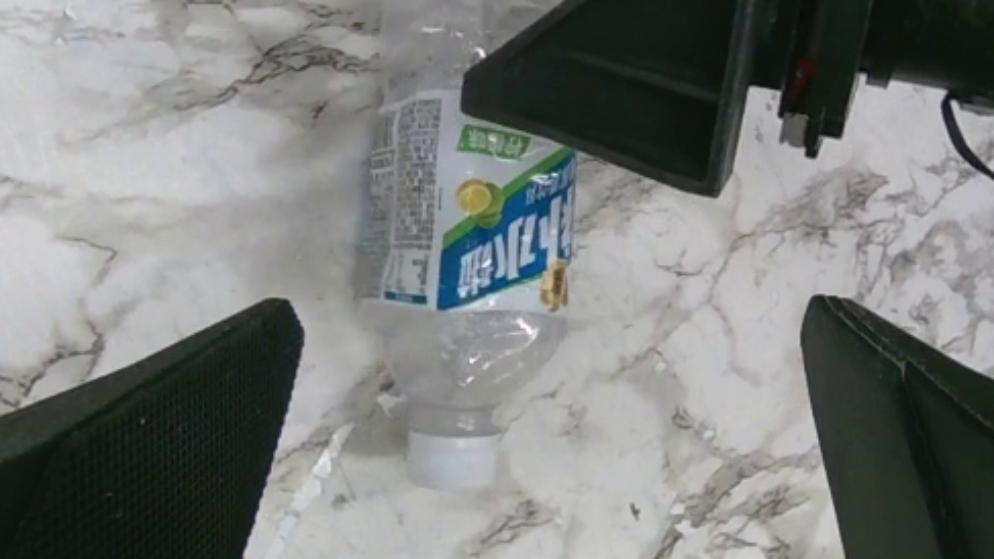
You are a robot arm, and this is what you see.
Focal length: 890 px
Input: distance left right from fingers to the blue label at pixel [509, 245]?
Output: Left 19 mm
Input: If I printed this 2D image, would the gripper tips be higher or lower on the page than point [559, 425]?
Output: Higher
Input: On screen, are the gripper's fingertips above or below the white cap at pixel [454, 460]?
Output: Above
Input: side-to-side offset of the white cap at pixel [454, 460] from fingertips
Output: Left 38 mm
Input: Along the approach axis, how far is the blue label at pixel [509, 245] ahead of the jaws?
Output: About 94 mm
